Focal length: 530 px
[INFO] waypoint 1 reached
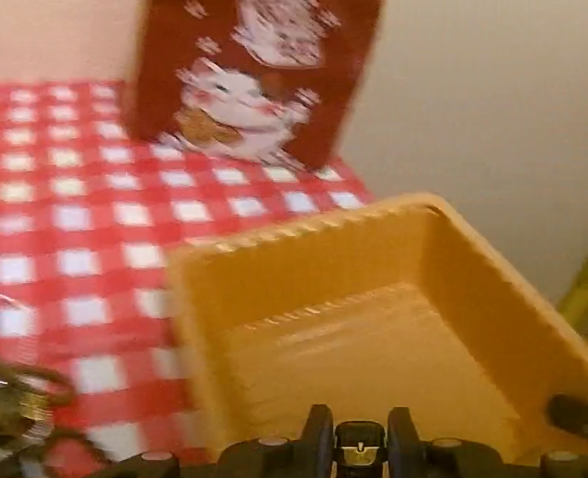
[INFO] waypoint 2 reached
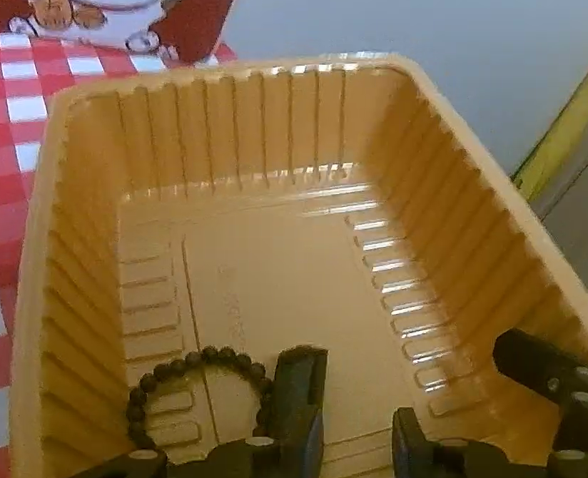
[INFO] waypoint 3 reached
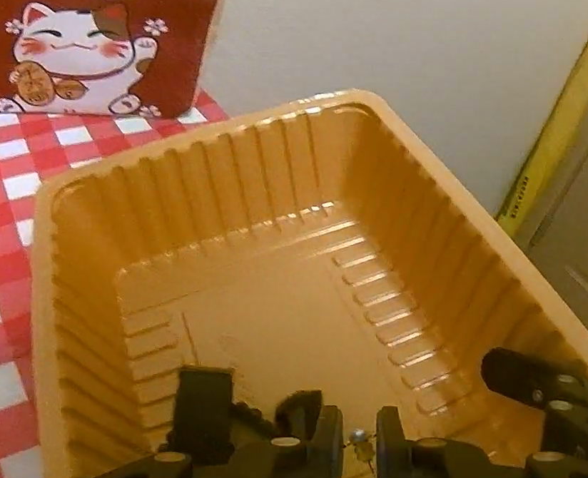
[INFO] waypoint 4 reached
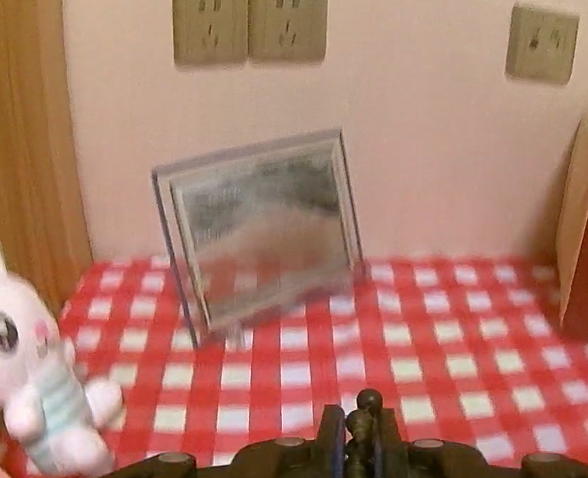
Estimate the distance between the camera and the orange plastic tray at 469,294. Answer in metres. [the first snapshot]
approx. 0.357 m
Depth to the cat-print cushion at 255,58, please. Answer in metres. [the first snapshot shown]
approx. 0.516 m
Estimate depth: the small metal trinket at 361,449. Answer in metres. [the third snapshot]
approx. 0.230 m
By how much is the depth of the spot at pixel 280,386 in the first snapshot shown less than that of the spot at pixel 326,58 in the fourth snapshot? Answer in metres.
0.232 m
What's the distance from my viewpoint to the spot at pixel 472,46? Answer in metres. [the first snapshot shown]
approx. 0.857 m
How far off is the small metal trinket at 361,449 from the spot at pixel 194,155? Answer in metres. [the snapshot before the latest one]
approx. 0.183 m
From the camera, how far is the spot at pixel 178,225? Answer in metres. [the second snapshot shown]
approx. 0.296 m
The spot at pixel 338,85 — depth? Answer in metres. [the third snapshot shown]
approx. 0.918 m
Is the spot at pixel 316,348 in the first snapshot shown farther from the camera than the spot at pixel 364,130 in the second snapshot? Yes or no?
yes
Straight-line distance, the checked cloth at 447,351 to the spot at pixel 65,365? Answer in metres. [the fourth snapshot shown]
approx. 0.359 m
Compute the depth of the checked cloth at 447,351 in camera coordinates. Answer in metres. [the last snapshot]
approx. 0.508 m
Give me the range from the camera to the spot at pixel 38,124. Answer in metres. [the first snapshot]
approx. 0.547 m
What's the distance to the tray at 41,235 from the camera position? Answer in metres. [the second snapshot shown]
approx. 0.195 m
